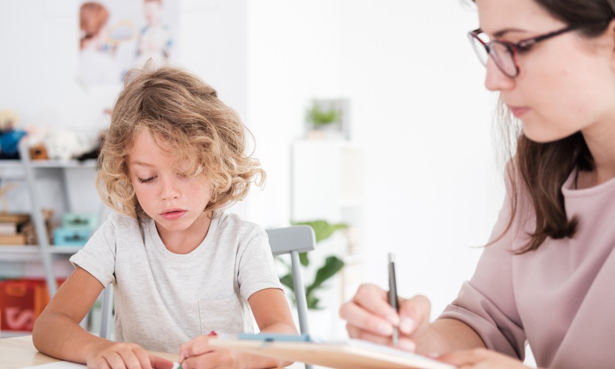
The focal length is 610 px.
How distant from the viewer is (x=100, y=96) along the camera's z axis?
3619 mm

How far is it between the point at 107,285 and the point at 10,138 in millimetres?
2466

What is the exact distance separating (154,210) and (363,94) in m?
4.06

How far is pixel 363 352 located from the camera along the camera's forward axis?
1.76ft

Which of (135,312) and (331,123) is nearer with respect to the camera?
(135,312)

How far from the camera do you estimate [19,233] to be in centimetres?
337

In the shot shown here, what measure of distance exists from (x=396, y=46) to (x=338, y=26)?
55 cm

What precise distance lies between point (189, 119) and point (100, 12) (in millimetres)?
2748

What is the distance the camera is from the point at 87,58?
3.63m

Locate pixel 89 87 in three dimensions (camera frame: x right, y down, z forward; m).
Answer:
(-1.31, -0.58, 3.63)

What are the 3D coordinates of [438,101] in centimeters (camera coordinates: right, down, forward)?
(104, -66, 479)

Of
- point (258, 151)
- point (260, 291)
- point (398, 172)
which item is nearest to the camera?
point (260, 291)

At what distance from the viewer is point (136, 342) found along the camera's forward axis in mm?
1257

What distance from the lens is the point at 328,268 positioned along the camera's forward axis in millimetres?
3352

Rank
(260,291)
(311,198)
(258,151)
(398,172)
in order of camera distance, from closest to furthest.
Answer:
(260,291), (258,151), (311,198), (398,172)

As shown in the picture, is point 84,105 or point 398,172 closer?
point 84,105

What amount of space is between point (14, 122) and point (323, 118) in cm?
206

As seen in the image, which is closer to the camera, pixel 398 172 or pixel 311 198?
pixel 311 198

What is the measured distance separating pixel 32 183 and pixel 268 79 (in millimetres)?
1459

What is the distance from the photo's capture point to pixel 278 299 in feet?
3.71

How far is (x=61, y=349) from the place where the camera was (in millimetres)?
966

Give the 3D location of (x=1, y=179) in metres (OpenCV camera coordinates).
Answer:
(-1.87, -0.03, 3.70)

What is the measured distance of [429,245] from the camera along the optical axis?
4836mm
